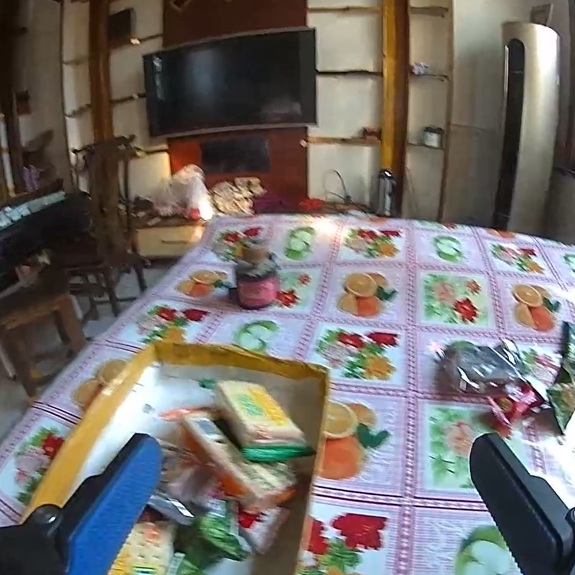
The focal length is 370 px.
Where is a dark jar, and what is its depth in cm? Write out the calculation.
Location: (257, 286)
Opposite edges: (236, 275), (277, 274)
Apparent size = √((277 − 236)² + (275 − 274)²) = 41 px
Real size ≈ 5.4 cm
Distance = focal length × real size ÷ apparent size = 370 × 5.4 ÷ 41 = 48.7 cm
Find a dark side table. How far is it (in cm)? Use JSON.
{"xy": [14, 245], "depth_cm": 117.2}
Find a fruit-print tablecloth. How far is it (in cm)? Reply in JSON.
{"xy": [437, 537], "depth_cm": 22.3}
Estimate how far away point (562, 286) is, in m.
0.47
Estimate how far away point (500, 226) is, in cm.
192.3
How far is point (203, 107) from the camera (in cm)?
205.2
